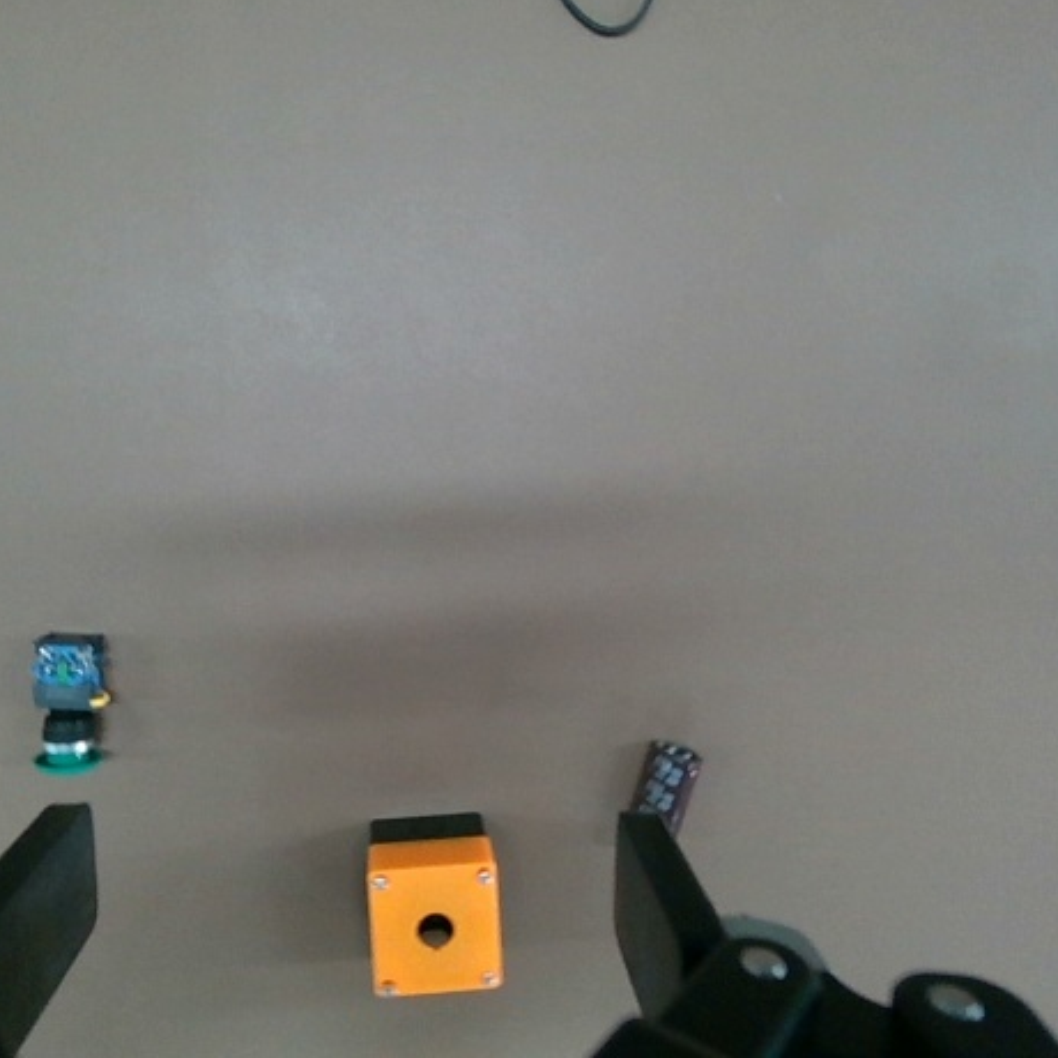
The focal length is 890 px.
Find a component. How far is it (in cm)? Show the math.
Location: (428, 863)
Edge pixels: (368, 908), (496, 900)
Size in pixels = √((496 − 368)² + (908 − 900)²) = 128 px
True size ≈ 7.3 cm
Depth = focal length × true size ÷ size in pixels = 890 × 7.3 ÷ 128 = 50.8 cm
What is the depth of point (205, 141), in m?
0.499
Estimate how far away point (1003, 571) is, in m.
0.555
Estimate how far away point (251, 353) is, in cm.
51.6
